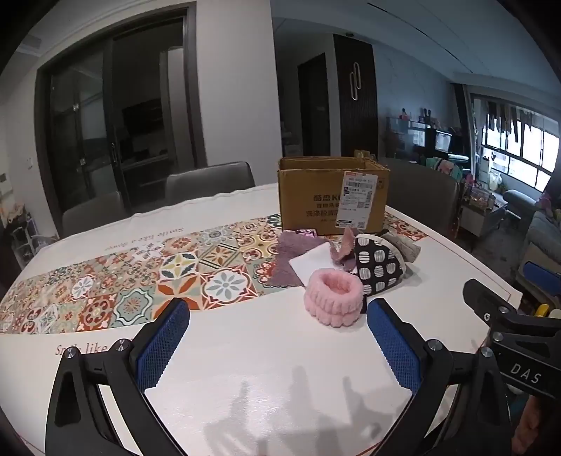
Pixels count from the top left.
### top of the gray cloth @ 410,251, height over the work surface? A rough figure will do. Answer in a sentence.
The top of the gray cloth @ 410,251 is 9 centimetres above the work surface.

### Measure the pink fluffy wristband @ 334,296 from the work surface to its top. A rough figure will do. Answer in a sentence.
The pink fluffy wristband @ 334,296 rises 5 centimetres from the work surface.

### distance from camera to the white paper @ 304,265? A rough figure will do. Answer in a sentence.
The distance from the camera to the white paper @ 304,265 is 37 centimetres.

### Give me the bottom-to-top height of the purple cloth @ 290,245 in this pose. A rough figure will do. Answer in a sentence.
The purple cloth @ 290,245 rises 3 centimetres from the work surface.

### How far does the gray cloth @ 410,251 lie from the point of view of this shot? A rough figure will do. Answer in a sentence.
The gray cloth @ 410,251 sits 29 centimetres from the camera.

